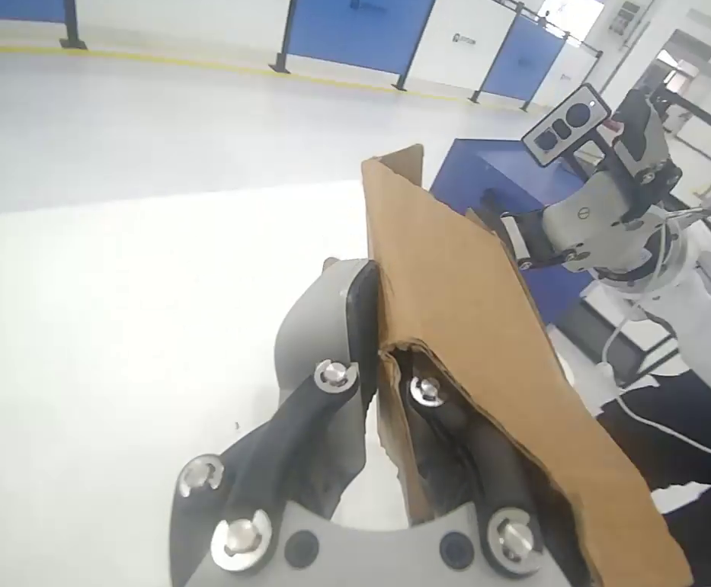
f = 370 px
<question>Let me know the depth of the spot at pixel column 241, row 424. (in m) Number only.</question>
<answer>0.378</answer>
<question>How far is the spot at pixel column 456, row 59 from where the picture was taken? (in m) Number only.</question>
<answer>3.903</answer>
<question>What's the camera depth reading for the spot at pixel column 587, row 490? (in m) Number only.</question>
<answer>0.069</answer>
